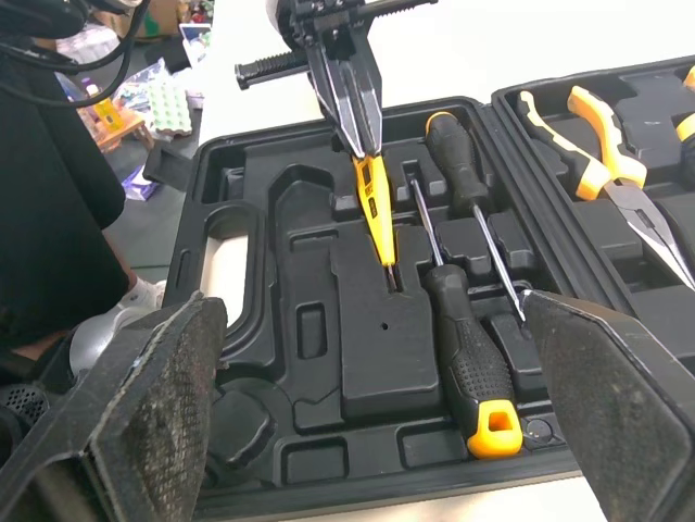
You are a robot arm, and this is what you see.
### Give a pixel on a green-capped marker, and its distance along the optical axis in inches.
green-capped marker not visible

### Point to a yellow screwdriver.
(375, 207)

